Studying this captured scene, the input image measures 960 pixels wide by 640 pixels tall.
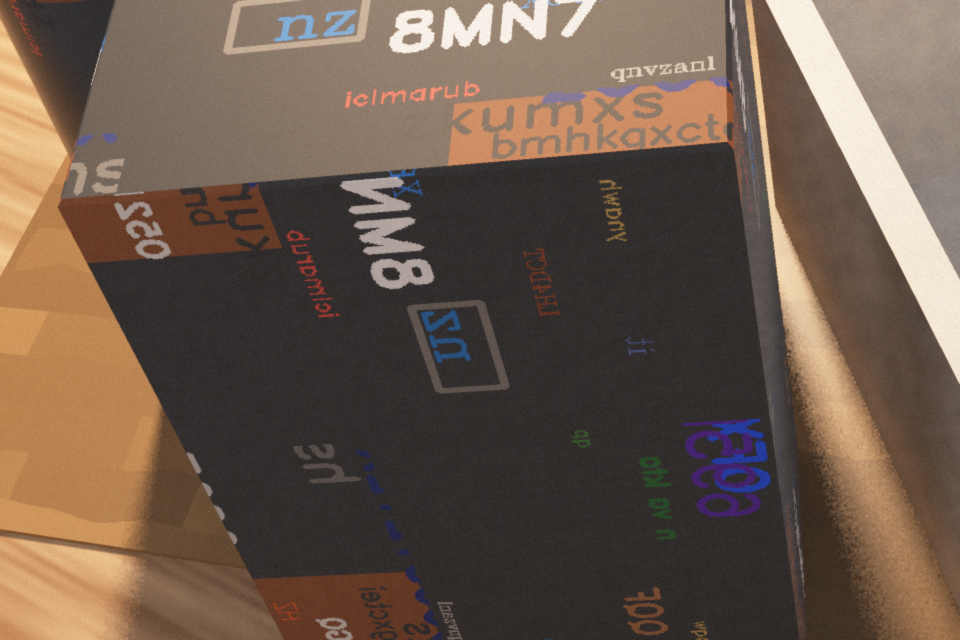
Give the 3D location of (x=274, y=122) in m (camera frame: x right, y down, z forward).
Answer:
(-0.029, -0.028, 0.282)

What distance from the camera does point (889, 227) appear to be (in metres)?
0.355

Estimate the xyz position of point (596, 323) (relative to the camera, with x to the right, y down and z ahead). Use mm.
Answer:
(17, 1, 292)

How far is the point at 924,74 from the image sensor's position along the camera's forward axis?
430 mm

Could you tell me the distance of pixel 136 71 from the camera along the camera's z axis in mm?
295

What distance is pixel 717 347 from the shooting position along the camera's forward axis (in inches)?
11.60

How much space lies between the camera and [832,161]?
38.1 centimetres

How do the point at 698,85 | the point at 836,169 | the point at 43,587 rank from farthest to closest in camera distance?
1. the point at 43,587
2. the point at 836,169
3. the point at 698,85

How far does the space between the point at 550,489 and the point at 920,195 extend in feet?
0.542

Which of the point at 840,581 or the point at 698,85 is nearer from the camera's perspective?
the point at 698,85

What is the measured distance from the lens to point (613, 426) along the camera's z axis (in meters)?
0.312

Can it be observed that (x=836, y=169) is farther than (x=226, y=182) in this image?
Yes

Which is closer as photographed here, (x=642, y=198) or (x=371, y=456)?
(x=642, y=198)

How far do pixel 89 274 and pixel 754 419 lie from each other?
0.769 feet

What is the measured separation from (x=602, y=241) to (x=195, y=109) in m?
0.063

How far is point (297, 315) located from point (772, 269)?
9.9 cm

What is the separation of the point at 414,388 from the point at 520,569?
54 millimetres

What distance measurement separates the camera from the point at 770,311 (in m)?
0.335

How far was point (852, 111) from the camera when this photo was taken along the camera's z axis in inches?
14.75

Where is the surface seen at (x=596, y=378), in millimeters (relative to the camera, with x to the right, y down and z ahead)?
(18, 9, 303)

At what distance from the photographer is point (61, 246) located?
1.646 ft

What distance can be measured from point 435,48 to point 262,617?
0.174m

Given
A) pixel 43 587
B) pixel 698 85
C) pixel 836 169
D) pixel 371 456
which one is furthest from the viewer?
pixel 43 587
